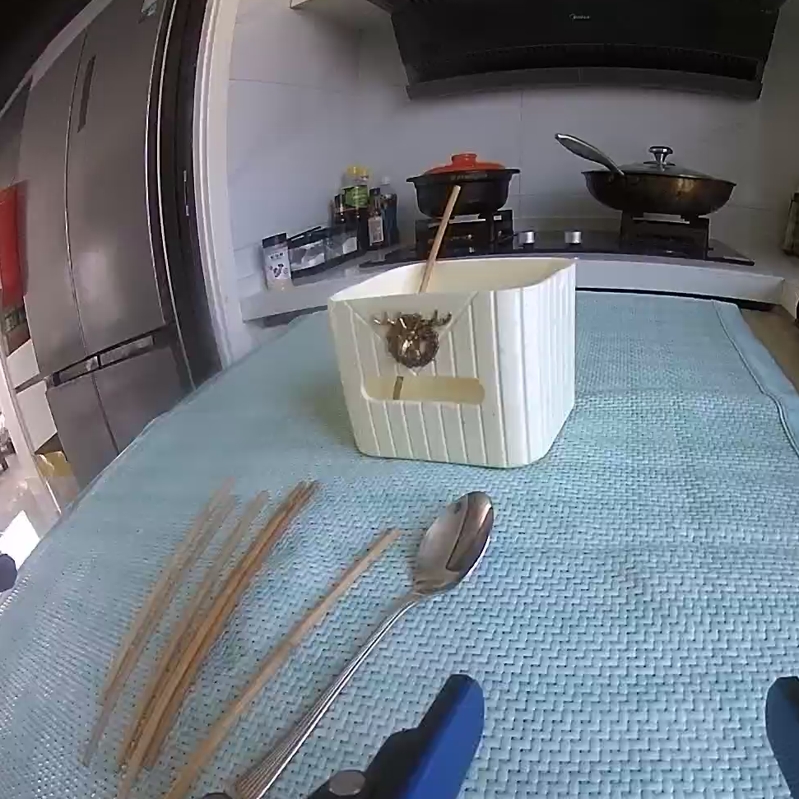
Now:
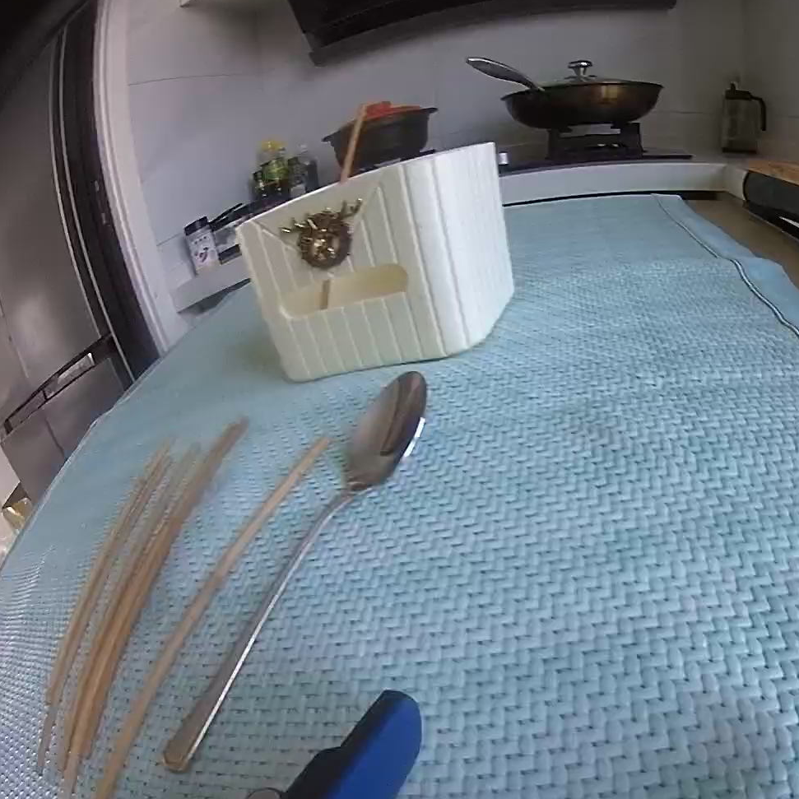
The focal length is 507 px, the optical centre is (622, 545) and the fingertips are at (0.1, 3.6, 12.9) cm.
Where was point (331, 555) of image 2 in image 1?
[398, 648]
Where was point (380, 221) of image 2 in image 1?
[466, 338]
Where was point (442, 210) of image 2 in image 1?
[523, 340]
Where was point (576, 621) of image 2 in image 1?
[597, 746]
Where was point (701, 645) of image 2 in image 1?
[688, 778]
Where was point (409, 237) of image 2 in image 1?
[491, 359]
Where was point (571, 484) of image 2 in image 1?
[606, 626]
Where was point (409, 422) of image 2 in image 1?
[475, 543]
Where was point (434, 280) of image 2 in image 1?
[507, 400]
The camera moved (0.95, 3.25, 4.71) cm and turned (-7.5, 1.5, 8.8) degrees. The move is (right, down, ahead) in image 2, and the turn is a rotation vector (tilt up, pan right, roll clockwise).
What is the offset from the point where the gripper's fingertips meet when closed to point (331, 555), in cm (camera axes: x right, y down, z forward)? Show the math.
Same point in image 1: (398, 648)
Lens distortion: too large to triangulate
Depth by eye: about 17.5 cm
Right of the camera: about -11.4 cm
Down from the camera: about 0.4 cm
From the fingertips = (right, down, depth) - fingertips = (-11.4, 0.4, 17.5) - (0.1, 3.6, 12.9) = (-11.5, -3.2, 4.6) cm
Would closing now pinch that exact spot? no
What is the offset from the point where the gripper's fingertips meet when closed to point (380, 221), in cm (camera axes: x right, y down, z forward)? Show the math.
Same point in image 1: (466, 338)
Lens distortion: too large to triangulate
Depth by eye: about 20.9 cm
Right of the camera: about -13.1 cm
Down from the camera: about -17.5 cm
From the fingertips = (right, down, depth) - fingertips = (-13.1, -17.5, 20.9) - (0.1, 3.6, 12.9) = (-13.2, -21.1, 8.0) cm
Would closing now pinch that exact spot? no
